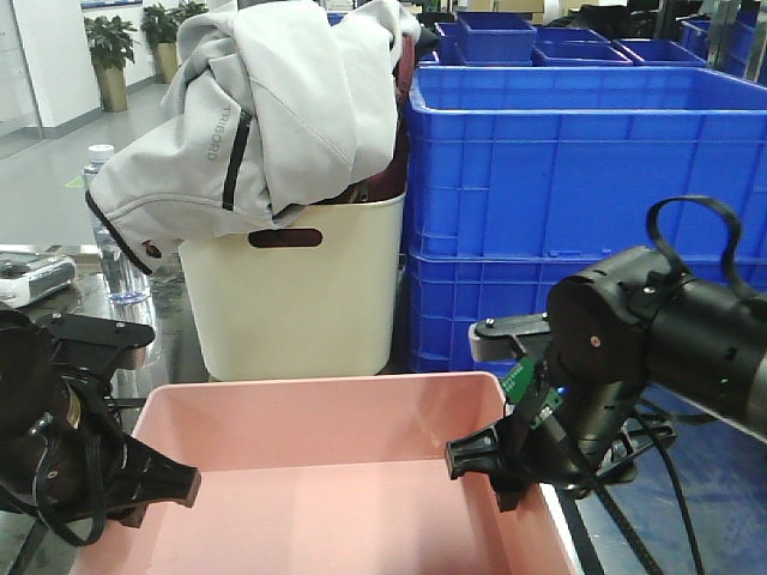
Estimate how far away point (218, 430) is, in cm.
56.8
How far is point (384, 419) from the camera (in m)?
0.573
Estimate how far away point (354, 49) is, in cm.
57.4
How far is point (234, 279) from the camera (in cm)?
63.2
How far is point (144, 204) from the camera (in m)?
0.512
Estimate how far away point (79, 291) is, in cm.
93.8
